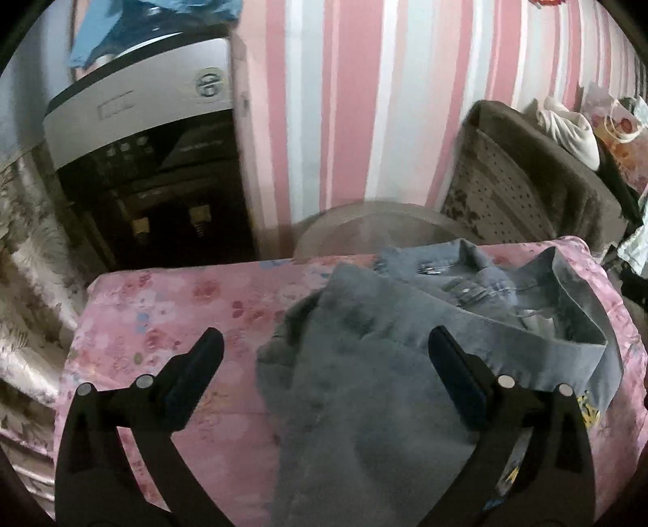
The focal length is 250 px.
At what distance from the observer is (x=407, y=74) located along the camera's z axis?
0.51 meters

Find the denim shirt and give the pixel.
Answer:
(364, 385)

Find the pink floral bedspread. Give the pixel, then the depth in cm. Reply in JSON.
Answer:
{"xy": [162, 316], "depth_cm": 24.1}

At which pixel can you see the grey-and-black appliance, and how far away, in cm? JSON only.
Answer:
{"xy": [141, 133], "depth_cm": 24.4}

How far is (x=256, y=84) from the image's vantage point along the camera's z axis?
486 millimetres

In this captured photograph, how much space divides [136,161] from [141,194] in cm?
6.6

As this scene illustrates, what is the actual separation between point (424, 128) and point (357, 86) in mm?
245

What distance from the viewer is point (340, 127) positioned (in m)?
0.61

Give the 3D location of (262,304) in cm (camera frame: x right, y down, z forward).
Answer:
(-6.6, 4.8, 26.2)

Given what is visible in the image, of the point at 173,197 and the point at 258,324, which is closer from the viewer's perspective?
the point at 258,324

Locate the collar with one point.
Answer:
(567,308)

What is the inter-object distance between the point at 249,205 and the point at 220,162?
0.10 meters

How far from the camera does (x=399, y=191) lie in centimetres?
79.1

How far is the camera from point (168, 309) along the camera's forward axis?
248 mm

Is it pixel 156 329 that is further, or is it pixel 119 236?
pixel 119 236

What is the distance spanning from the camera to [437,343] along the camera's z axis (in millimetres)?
96

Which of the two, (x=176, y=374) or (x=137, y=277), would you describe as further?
(x=137, y=277)

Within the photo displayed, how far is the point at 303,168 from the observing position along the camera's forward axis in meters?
0.68

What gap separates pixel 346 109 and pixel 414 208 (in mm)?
397

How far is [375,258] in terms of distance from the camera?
290 millimetres

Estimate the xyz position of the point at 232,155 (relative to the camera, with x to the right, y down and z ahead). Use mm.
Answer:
(-128, -146, 315)
